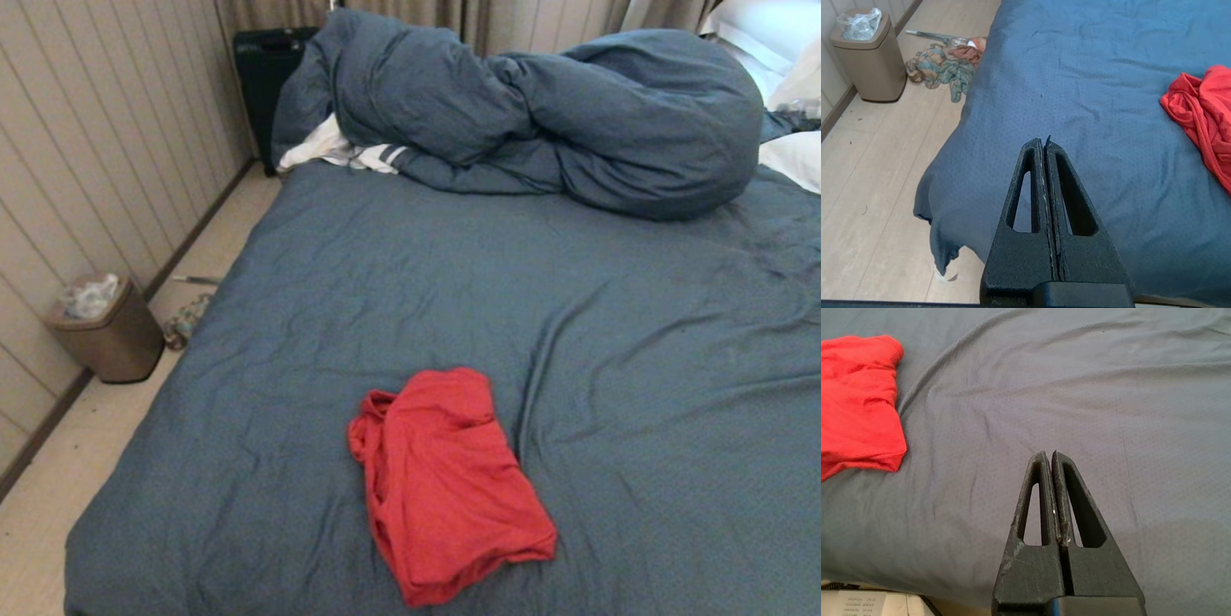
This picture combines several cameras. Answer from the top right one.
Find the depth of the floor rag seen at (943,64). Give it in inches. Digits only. 50.7
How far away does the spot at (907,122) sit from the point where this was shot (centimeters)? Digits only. 115.6
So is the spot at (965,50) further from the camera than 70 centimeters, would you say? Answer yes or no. yes
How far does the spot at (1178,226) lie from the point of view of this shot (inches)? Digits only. 13.2
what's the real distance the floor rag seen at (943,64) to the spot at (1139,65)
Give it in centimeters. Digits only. 103.0
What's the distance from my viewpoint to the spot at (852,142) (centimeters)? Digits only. 107.9
